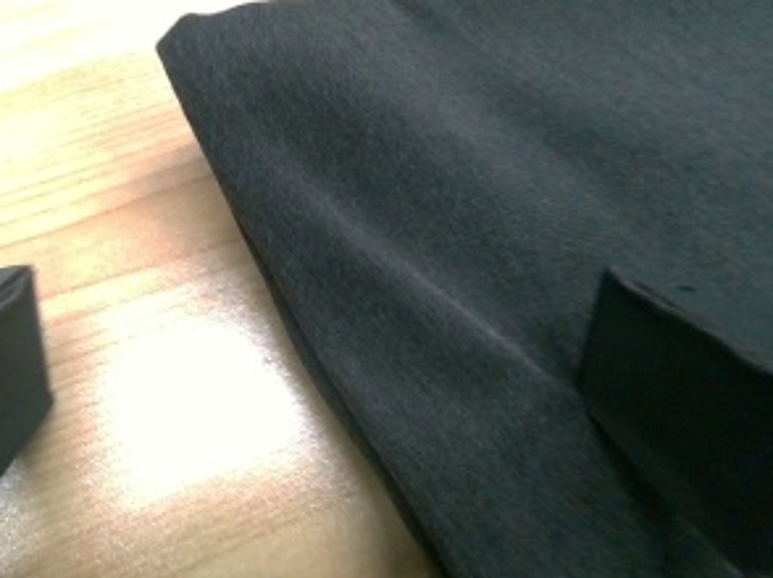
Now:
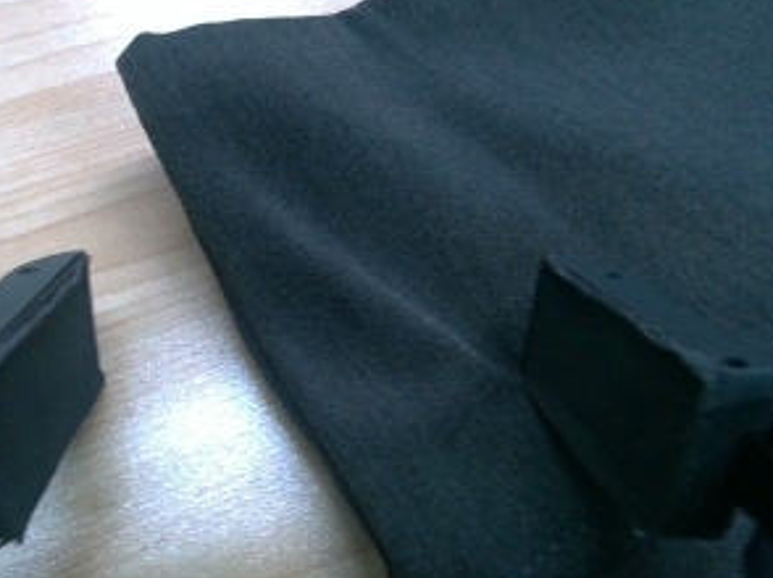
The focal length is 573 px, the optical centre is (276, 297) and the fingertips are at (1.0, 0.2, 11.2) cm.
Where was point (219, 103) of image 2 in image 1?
[270, 94]
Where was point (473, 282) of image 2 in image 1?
[531, 290]
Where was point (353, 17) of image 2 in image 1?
out of view
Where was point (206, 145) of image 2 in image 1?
[256, 140]
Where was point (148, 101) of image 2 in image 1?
[194, 91]
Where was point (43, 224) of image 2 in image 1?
[74, 219]
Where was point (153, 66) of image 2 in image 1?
[199, 52]
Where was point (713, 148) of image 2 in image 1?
out of view
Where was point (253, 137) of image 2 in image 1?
[305, 132]
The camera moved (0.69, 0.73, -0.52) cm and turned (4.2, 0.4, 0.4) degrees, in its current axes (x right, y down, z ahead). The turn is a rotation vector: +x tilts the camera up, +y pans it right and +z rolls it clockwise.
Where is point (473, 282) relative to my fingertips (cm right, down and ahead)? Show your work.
In image 1: (531, 290)
Lens distortion: small
With the camera's turn undone = (531, 290) rotated by (-4.2, -0.4, -0.4) degrees = (527, 330)
Shift in x = 527 - 473 = 54 px
Pixels from centre = 527 - 276 = 251 px
Depth = (focal length · move right - pixels from centre · move ahead) / shift = (573 · 0.69 - 251 · (-0.52)) / 54 = (395.37 - (-130.52)) / 54 = 525.89 / 54 = 9.7 cm
Right of the camera = (x - centre x) · depth / focal length = (473 - 276) · 9.7 / 573 = 3.3 cm
Down from the camera = (y - centre y) · depth / focal length = (282 - 297) · 9.7 / 573 = -0.3 cm
Offset = (right, down, depth) - fingertips = (3.3, -0.3, 9.7) - (1.0, 0.2, 11.2) = (2.3, -0.5, -1.5) cm
Is that point where the fingertips would close? maybe
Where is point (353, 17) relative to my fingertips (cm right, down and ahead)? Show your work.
In image 1: out of view, so can't triangulate
Depth by eye ≈ 13.6 cm
Right of the camera = (x - centre x) · depth / focal length = (353 - 276) · 13.6 / 573 = 1.8 cm
Down from the camera = (y - centre y) · depth / focal length = (17 - 297) · 13.6 / 573 = -6.6 cm
Offset = (right, down, depth) - fingertips = (1.8, -6.6, 13.6) - (1.0, 0.2, 11.2) = (0.8, -6.8, 2.4) cm
Is that point where the fingertips would close? no
